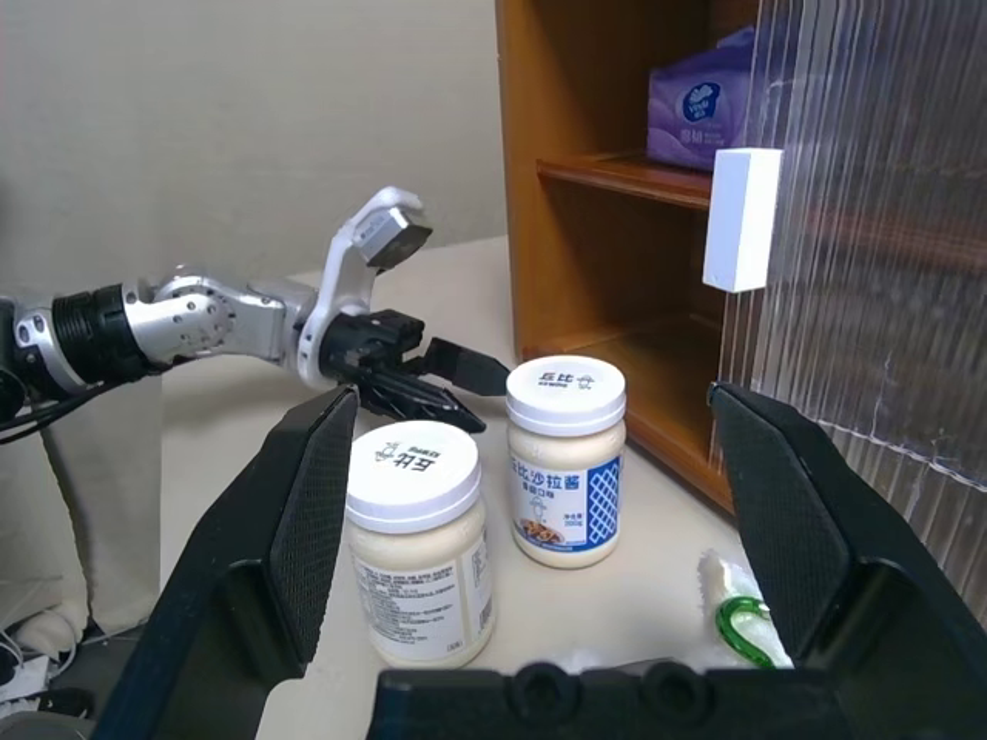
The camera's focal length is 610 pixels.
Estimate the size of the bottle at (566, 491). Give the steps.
Physical span ≈ 10.0 cm
Edges: (566, 356), (566, 568)
Span in the image = 568 - 356 = 212 px
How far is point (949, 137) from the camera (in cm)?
17.7
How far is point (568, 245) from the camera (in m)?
0.432
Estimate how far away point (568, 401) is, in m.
0.259
